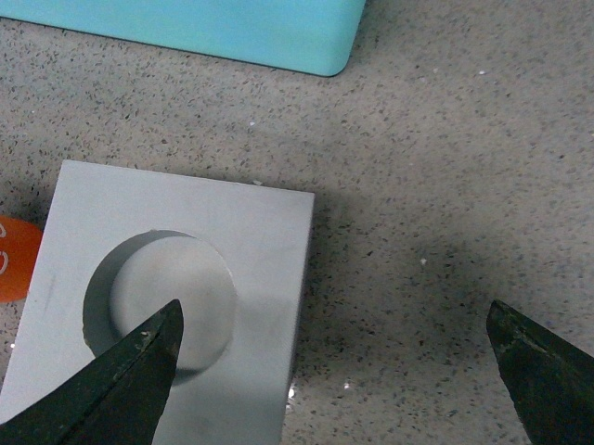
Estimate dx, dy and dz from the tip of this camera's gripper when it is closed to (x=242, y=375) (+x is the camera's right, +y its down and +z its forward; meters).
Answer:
(-0.025, 0.024, 0.014)

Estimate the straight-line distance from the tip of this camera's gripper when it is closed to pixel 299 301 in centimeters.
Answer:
1.9

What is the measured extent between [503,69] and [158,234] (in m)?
0.211

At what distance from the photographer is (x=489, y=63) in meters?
0.214

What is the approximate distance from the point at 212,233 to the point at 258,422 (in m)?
0.061

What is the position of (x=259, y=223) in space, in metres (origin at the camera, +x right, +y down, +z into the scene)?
(-0.013, -0.001, 0.123)

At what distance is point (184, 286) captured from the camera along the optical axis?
13.3 cm

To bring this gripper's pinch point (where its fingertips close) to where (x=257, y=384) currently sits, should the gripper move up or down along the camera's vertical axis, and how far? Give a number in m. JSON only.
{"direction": "down", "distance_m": 0.026}

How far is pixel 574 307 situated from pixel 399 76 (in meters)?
0.156

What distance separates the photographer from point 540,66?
213 millimetres

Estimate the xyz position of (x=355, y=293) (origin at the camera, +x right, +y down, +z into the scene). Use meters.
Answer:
(0.030, 0.035, 0.193)

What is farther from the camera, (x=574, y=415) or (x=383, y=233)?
(x=383, y=233)

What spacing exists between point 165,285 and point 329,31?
13.4cm

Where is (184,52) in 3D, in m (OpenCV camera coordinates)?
(-0.068, -0.105, 0.220)

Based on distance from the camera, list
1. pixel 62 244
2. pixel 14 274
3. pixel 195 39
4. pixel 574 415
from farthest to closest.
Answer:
pixel 195 39 > pixel 14 274 > pixel 62 244 > pixel 574 415

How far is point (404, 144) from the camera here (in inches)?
8.12

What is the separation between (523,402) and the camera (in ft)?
0.282

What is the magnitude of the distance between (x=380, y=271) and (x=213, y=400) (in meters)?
0.111

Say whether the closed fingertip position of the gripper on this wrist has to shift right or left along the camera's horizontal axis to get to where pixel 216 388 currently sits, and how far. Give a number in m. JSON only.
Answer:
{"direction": "left", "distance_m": 0.033}

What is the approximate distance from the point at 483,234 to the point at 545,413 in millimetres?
130

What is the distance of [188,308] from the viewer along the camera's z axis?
0.131m

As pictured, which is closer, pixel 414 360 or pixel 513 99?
pixel 414 360

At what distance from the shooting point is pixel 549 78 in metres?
0.212

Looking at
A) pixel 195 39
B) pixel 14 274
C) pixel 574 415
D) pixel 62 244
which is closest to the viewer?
pixel 574 415

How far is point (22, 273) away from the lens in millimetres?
182

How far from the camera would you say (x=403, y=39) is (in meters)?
0.218
